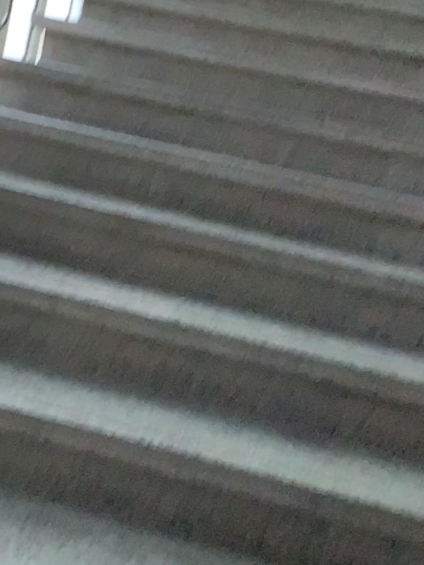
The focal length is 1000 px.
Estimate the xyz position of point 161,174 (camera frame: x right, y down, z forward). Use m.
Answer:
(-0.14, -0.29, 2.66)

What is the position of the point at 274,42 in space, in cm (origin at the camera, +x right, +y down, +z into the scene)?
(22, -83, 342)

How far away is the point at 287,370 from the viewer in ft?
6.68

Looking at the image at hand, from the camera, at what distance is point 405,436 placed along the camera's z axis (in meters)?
2.00

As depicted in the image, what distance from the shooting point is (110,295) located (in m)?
2.12

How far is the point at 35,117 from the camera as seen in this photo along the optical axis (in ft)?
9.11

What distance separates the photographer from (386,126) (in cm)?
298

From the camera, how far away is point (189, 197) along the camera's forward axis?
102 inches

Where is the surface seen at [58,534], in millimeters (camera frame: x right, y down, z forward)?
(-258, 422, 1682)

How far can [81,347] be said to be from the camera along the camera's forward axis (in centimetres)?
206

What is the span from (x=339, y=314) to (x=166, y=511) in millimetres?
727

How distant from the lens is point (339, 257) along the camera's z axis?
240 cm

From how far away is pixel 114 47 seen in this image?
132 inches
